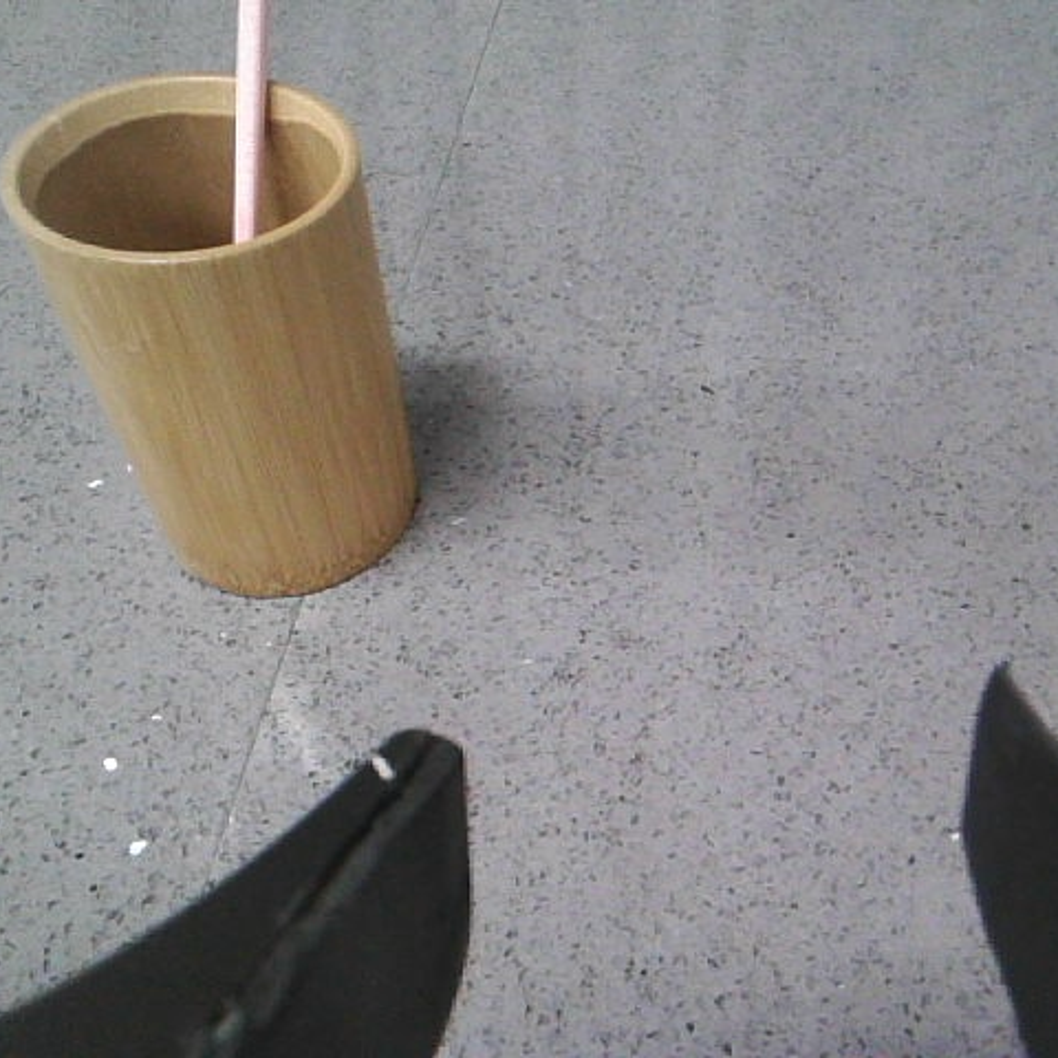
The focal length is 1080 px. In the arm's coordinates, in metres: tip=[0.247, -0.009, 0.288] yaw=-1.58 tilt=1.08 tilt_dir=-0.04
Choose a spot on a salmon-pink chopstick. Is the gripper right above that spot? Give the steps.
Salmon-pink chopstick: pixel (252, 115)
Going straight down, the gripper lands: below the picture
Offset right in the picture ≈ -0.115 m
Offset up in the picture ≈ 0.213 m
Picture right, in the arm's axes = (cos(yaw), sin(yaw)) = (cos(-1.58), sin(-1.58)) = (-0.009, -1.000)
Picture up, in the arm's axes = (-sin(yaw), cos(yaw)) = (1.000, -0.009)
Move = offset right × picture right + offset up × picture up = -0.115 × (-0.009, -1.000) + 0.213 × (1.000, -0.009) = (0.214, 0.113) m
New position = tip + move = (0.247, -0.009) + (0.214, 0.113) = (0.461, 0.104) m
Length of the move = √(0.214² + 0.113²) = 0.242 m
Lined up (within 0.02 m)? 0.242 ≥ 0.02, so no
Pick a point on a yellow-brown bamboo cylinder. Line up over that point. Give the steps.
Yellow-brown bamboo cylinder: pixel (219, 331)
Going straight down, the gripper lands: below the picture
Offset right in the picture ≈ -0.112 m
Offset up in the picture ≈ 0.150 m
Picture right, in the arm's axes = (cos(yaw), sin(yaw)) = (cos(-1.58), sin(-1.58)) = (-0.009, -1.000)
Picture up, in the arm's axes = (-sin(yaw), cos(yaw)) = (1.000, -0.009)
Move = offset right × picture right + offset up × picture up = -0.112 × (-0.009, -1.000) + 0.150 × (1.000, -0.009) = (0.151, 0.111) m
New position = tip + move = (0.247, -0.009) + (0.151, 0.111) = (0.398, 0.102) m
Length of the move = √(0.151² + 0.111²) = 0.187 m
Lined up before the move (within 0.02 m)? 0.187 ≥ 0.02, so no
